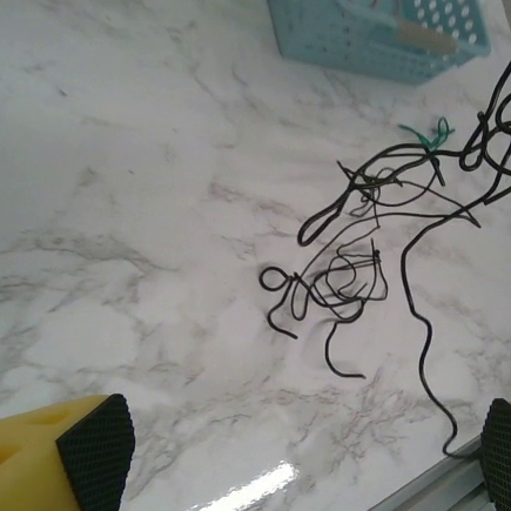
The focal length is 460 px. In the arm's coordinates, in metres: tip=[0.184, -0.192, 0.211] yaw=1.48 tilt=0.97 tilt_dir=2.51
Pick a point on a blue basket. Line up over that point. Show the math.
Blue basket: at (409, 41)
Where the gripper would land: (90, 413)
Offset right in the picture ≈ 0.192 m
Offset up in the picture ≈ 0.301 m
Picture right, in the arm's axes = (cos(yaw), sin(yaw)) = (cos(1.48), sin(1.48)) = (0.091, 0.996)
Picture up, in the arm's axes = (-sin(yaw), cos(yaw)) = (-0.996, 0.091)
Move = offset right × picture right + offset up × picture up = 0.192 × (0.091, 0.996) + 0.301 × (-0.996, 0.091) = (-0.282, 0.219) m
Target = tip + move = (0.184, -0.192) + (-0.282, 0.219) = (-0.098, 0.027) m
Length of the move = √((-0.282)² + 0.219²) = 0.357 m
Lined up already (within 0.02 m)? 0.357 ≥ 0.02, so no
